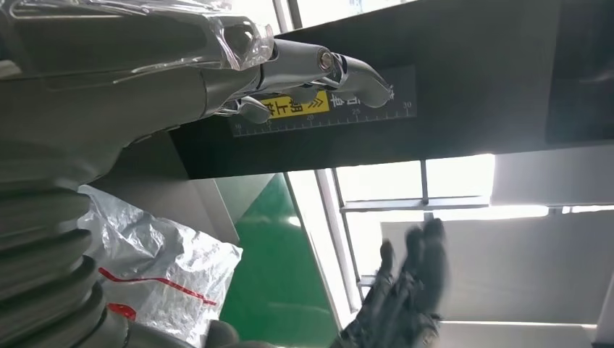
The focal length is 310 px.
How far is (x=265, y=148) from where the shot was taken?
349 millimetres

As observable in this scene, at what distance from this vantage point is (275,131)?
334 mm

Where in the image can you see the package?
(155, 270)
